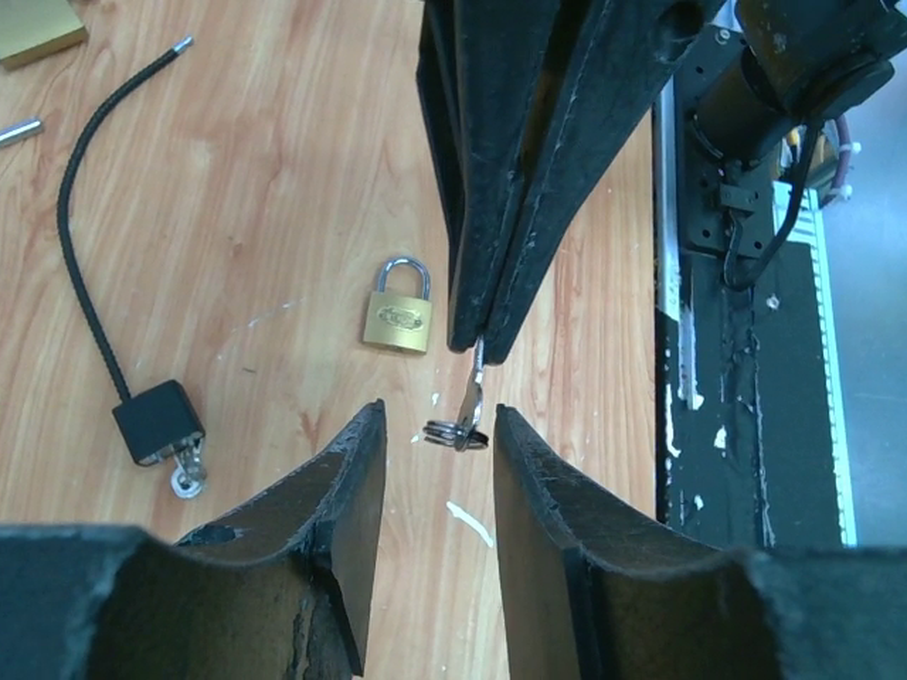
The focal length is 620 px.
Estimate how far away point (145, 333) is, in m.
0.326
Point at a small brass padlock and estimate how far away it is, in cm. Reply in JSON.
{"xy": [398, 315], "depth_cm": 35.1}
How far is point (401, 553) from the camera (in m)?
0.321
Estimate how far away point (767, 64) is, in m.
0.350
